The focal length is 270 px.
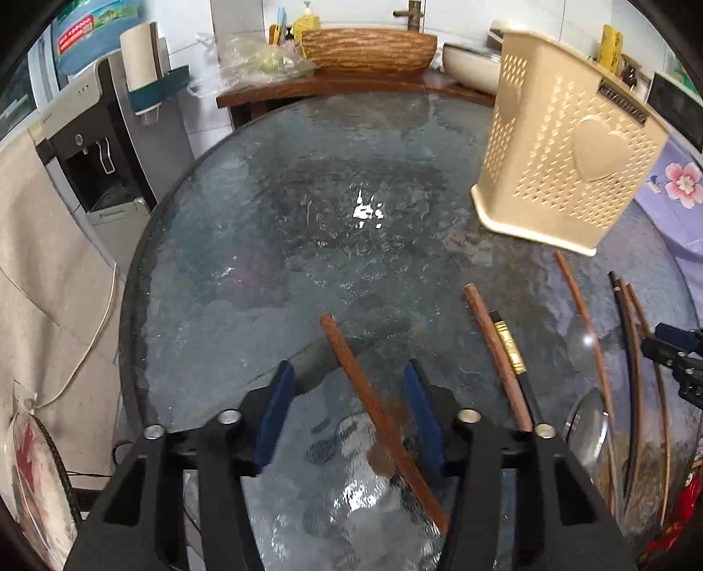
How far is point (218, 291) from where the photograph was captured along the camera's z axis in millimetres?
151

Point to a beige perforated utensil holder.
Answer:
[567,162]

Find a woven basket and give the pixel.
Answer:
(369, 48)

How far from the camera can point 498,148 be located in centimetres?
16.0

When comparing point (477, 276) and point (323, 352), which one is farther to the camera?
point (477, 276)

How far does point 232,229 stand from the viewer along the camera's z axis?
0.598 feet

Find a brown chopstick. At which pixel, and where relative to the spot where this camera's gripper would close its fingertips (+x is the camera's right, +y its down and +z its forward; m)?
(374,408), offset (0.011, 0.016, -0.016)

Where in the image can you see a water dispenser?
(101, 145)

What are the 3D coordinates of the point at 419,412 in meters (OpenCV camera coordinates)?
(0.024, 0.041, 0.088)

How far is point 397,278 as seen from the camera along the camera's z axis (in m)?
0.15

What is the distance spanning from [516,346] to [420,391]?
0.253ft

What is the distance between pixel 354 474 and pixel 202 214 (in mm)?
216

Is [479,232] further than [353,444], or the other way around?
[479,232]

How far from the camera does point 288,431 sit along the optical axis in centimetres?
10.9

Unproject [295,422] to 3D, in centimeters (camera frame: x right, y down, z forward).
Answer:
(-2.5, 5.8, 11.1)

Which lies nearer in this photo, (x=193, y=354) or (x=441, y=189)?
(x=193, y=354)

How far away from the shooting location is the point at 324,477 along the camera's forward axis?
97 millimetres

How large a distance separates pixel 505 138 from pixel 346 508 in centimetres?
23.8

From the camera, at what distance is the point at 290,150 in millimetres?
252

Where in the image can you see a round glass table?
[273,245]

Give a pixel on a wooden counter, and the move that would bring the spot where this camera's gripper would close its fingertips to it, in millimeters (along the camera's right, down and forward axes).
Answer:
(351, 83), offset (2, -534, 359)

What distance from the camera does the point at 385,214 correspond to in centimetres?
18.8

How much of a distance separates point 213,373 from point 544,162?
0.808ft
